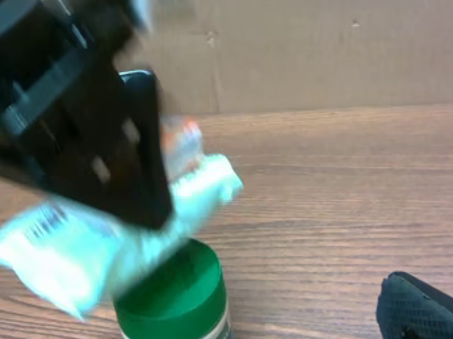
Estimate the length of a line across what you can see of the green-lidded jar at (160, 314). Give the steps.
Real span: about 6.0 cm
Edges: (118, 321), (226, 304)
Span in the image = sqrt((226 - 118)^2 + (321 - 304)^2) = 109 px
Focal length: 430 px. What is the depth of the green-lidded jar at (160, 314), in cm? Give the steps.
Depth = focal length * real span / span in the image = 430 * 6.0 / 109 = 23.7 cm
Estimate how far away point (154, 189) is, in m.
0.18
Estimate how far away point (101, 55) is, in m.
0.15
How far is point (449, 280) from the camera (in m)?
0.30
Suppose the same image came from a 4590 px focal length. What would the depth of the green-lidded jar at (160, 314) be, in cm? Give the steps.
Depth = focal length * real span / span in the image = 4590 * 6.0 / 109 = 252.7 cm
